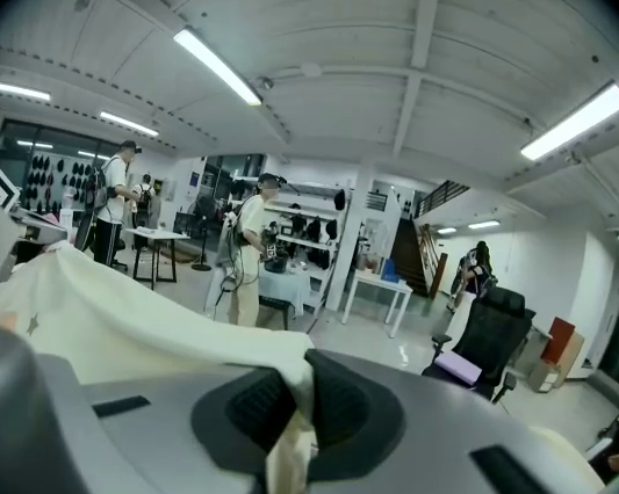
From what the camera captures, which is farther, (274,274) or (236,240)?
(274,274)

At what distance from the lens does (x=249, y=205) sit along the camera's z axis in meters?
1.27

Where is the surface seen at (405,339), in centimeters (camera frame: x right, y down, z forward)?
(140.0, 130.9, 212.4)

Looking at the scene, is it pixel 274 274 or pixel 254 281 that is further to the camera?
pixel 274 274

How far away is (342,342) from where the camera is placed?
182.6 cm

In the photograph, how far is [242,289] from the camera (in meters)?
1.26

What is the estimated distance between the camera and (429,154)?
2.36 m

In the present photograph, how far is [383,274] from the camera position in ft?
7.57

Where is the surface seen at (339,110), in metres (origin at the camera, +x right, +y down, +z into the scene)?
(0.409, -1.876, 2.077)

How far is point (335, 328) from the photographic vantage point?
2131 mm

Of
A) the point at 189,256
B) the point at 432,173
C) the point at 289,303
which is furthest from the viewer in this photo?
the point at 189,256

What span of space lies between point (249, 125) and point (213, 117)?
0.68 metres

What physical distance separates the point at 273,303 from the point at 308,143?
2.81 metres

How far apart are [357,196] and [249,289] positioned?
7.296 ft

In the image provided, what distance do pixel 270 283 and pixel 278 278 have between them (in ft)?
0.30

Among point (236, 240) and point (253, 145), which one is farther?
point (253, 145)

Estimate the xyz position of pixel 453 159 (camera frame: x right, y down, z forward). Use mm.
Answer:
(2283, -1450, 2200)

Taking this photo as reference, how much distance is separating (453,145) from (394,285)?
2198 mm

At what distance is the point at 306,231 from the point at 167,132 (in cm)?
408.4

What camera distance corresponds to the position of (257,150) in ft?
10.83

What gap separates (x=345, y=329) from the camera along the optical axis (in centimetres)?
215.5

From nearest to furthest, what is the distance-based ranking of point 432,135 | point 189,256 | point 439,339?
point 439,339, point 432,135, point 189,256

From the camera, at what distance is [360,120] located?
2.16 metres
